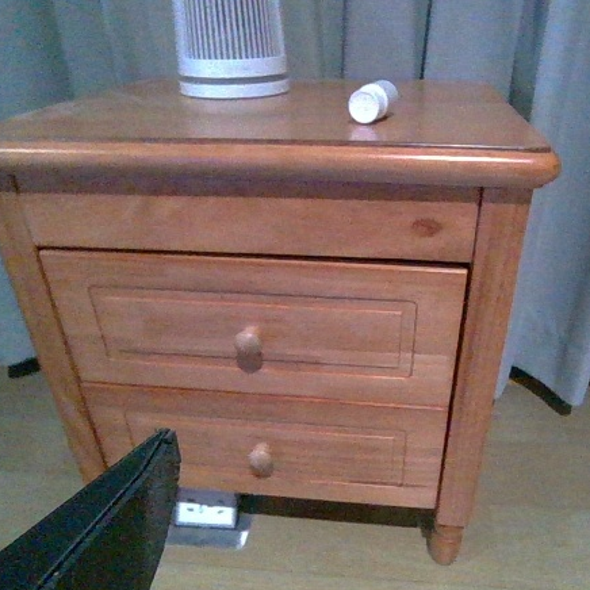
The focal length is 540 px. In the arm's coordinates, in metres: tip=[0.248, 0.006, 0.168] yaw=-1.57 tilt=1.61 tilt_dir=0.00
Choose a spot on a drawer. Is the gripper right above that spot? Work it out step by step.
Drawer: at (256, 326)
Where the gripper would land: below the picture
Offset right in the picture ≈ -0.100 m
Offset up in the picture ≈ 0.361 m
Picture right, in the arm's axes = (cos(yaw), sin(yaw)) = (cos(-1.57), sin(-1.57)) = (0.001, -1.000)
Picture up, in the arm's axes = (-sin(yaw), cos(yaw)) = (1.000, 0.001)
Move = offset right × picture right + offset up × picture up = -0.100 × (0.001, -1.000) + 0.361 × (1.000, 0.001) = (0.361, 0.100) m
New position = tip + move = (0.248, 0.006) + (0.361, 0.100) = (0.609, 0.106) m
Distance to move = √(0.361² + 0.100²) = 0.375 m
Lined up (within 0.02 m)? 0.375 ≥ 0.02, so no
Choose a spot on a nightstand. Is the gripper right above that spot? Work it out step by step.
Nightstand: at (486, 269)
Where the gripper would land: below the picture
Offset right in the picture ≈ 0.100 m
Offset up in the picture ≈ 0.336 m
Picture right, in the arm's axes = (cos(yaw), sin(yaw)) = (cos(-1.57), sin(-1.57)) = (0.001, -1.000)
Picture up, in the arm's axes = (-sin(yaw), cos(yaw)) = (1.000, 0.001)
Move = offset right × picture right + offset up × picture up = 0.100 × (0.001, -1.000) + 0.336 × (1.000, 0.001) = (0.336, -0.100) m
New position = tip + move = (0.248, 0.006) + (0.336, -0.100) = (0.584, -0.094) m
Distance to move = √(0.336² + (-0.100)²) = 0.351 m
Lined up (within 0.02 m)? 0.351 ≥ 0.02, so no
